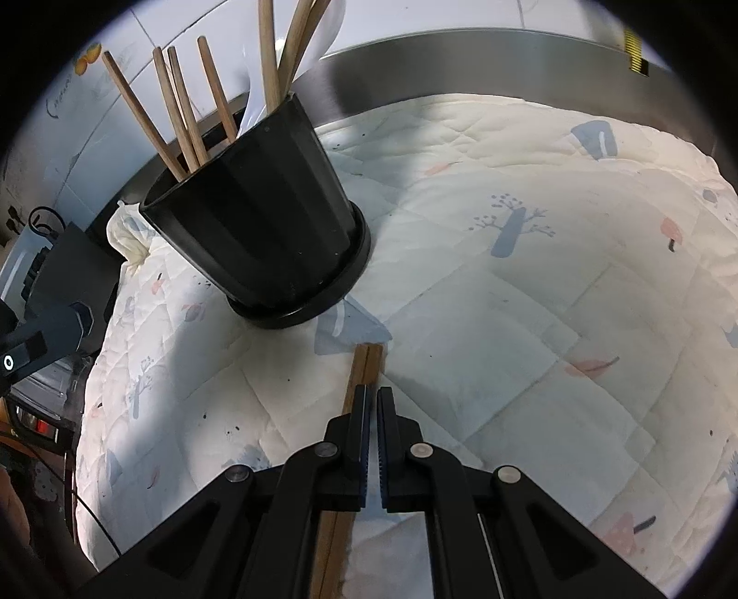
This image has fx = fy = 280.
Query: Estimate depth: point <356, 266>.
Result: about 169 mm
Query: how far between point <223, 119> and point <322, 230>
Result: about 109 mm
Query: What's the straight distance from point <271, 233> over to point <215, 235>?
Result: about 27 mm
Query: I'd like to know how much farther point <364, 149> is than point <322, 230> from where the camera is.
Result: about 77 mm
